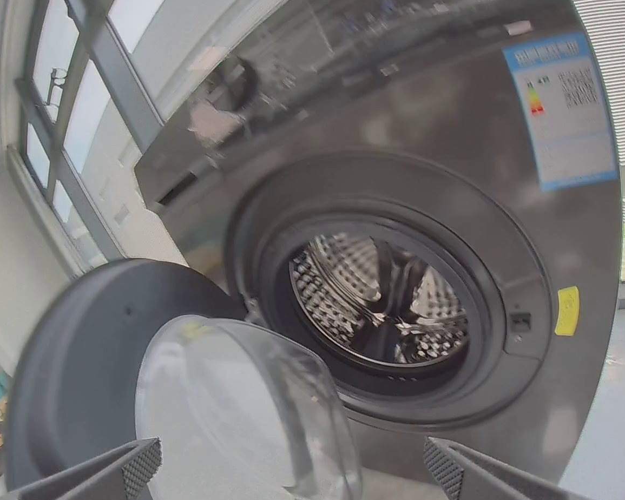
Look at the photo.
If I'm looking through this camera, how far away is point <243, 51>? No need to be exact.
0.25 meters
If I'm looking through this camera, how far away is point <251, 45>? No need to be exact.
0.25 meters
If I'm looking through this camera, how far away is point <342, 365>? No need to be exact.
0.47 meters
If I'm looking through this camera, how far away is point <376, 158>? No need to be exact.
0.25 meters
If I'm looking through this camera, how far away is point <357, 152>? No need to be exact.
0.25 meters
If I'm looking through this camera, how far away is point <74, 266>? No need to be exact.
2.66 meters
